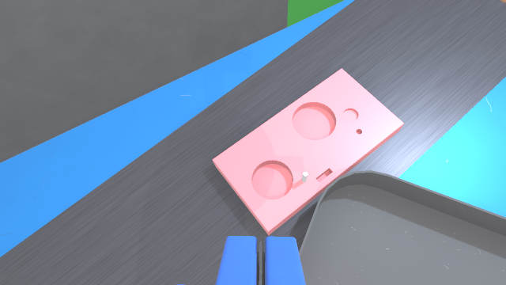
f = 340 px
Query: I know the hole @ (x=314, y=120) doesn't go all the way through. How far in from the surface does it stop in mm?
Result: 10mm
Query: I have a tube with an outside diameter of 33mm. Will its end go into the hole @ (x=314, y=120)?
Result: yes
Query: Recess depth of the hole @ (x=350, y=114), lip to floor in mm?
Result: 3mm
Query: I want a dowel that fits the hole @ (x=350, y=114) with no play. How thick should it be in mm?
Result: 16mm
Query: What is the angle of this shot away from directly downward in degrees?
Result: 26 deg
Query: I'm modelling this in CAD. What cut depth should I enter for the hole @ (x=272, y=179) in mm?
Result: 11mm
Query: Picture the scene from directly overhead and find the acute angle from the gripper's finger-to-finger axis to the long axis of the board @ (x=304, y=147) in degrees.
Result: 38 deg
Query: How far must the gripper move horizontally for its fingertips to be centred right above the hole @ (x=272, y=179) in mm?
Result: 98mm
